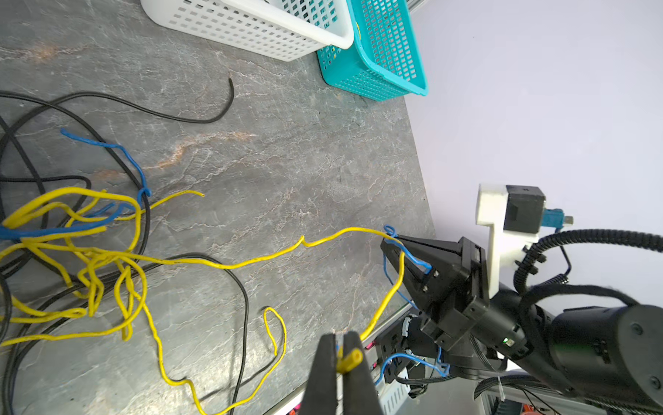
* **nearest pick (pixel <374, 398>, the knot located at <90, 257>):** pixel <374, 398>
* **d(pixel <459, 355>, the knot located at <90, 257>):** 45 centimeters
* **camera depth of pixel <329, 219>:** 40 centimeters
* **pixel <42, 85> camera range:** 20 centimeters
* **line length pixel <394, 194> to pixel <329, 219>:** 22 centimeters
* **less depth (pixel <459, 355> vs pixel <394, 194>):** pixel <459, 355>
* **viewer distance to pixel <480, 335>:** 23 centimeters
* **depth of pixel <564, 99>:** 53 centimeters
